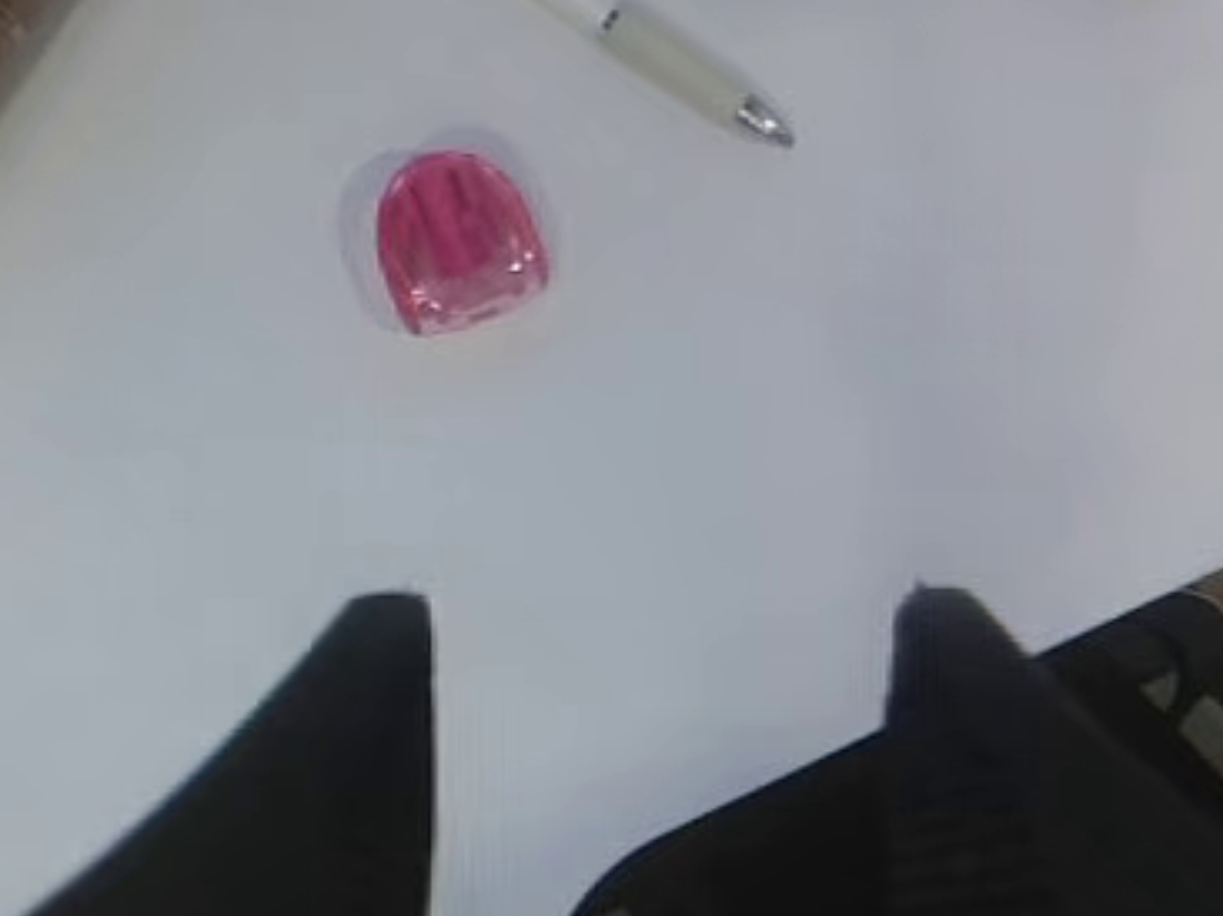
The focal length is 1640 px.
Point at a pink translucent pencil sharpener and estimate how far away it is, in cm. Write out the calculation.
Location: (466, 255)
Endpoints: (429, 155), (484, 320)
Size in the image = √((484 − 429)² + (320 − 155)²) = 174 px
Physical size ≈ 4.1 cm
Depth = focal length × physical size / size in the image = 1640 × 4.1 / 174 = 38.6 cm
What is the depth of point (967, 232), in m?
0.42
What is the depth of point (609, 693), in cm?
39.5
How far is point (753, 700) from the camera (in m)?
0.40
